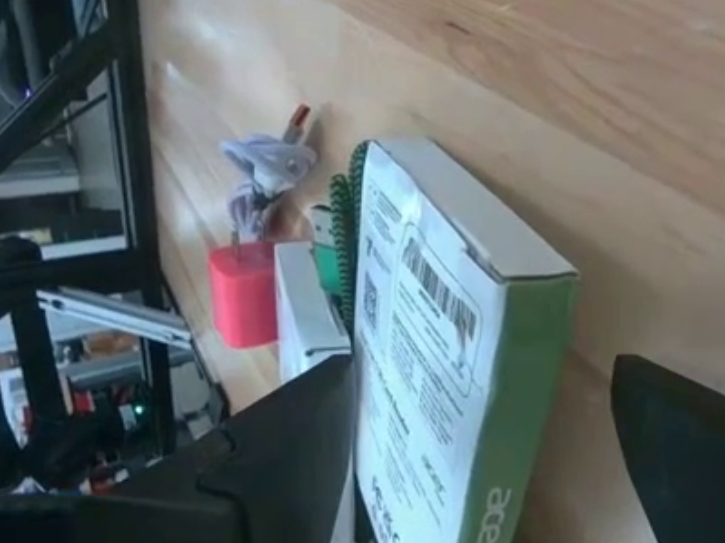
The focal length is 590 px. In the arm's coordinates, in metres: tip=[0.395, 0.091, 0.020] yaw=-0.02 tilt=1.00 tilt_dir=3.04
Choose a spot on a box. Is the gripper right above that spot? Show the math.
Box: at (427, 362)
Going straight down, the gripper lands at: (485, 374)
Offset right in the picture ~ -0.020 m
Offset up in the picture ~ -0.005 m, ignoring height (the point only appears above the landing spot because of the viewpoint)
Picture right, in the arm's axes = (cos(yaw), sin(yaw)) = (cos(-0.02), sin(-0.02)) = (1.000, -0.020)
Picture up, in the arm's axes = (-sin(yaw), cos(yaw)) = (0.020, 1.000)
Move = offset right * picture right + offset up * picture up = -0.020 * (1.000, -0.020) + (-0.005) * (0.020, 1.000) = (-0.020, -0.005) m
New position = tip + move = (0.395, 0.091) + (-0.020, -0.005) = (0.375, 0.086) m
Distance to move = sqrt((-0.020)**2 + (-0.005)**2) = 0.021 m
Lined up (within 0.02 m)? 0.021 >= 0.02, so no
